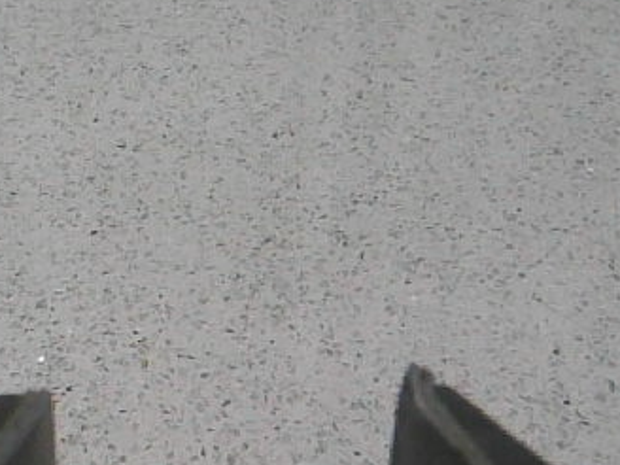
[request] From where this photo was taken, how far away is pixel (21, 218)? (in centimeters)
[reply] About 36.1 centimeters.
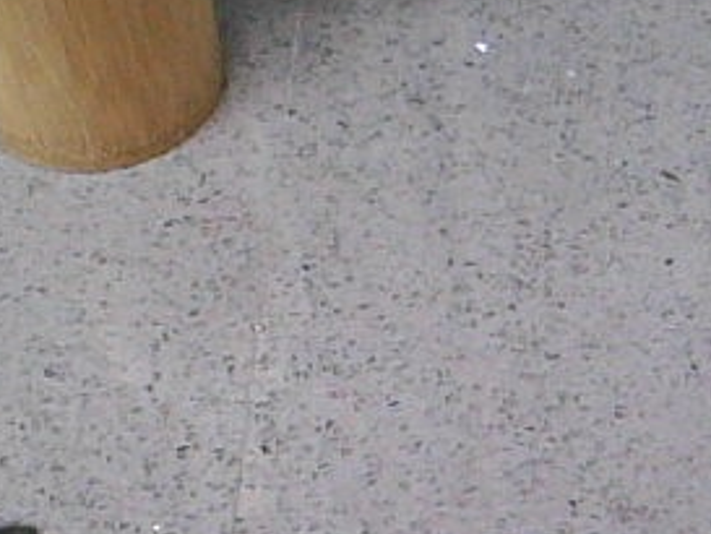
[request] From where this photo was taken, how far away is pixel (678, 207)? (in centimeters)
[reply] About 38.9 centimeters.
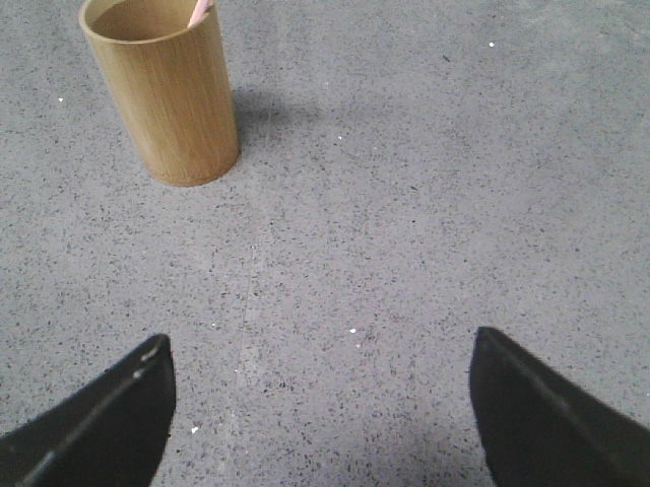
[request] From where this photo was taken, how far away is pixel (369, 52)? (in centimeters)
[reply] About 50.8 centimeters.
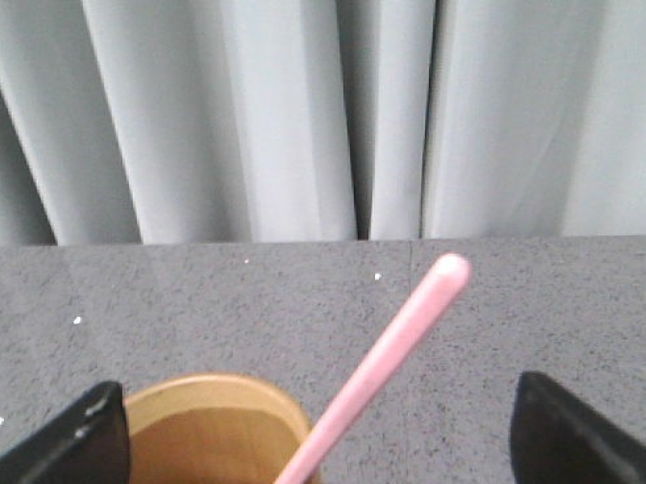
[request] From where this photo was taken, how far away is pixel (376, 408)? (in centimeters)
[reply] About 38.5 centimeters.
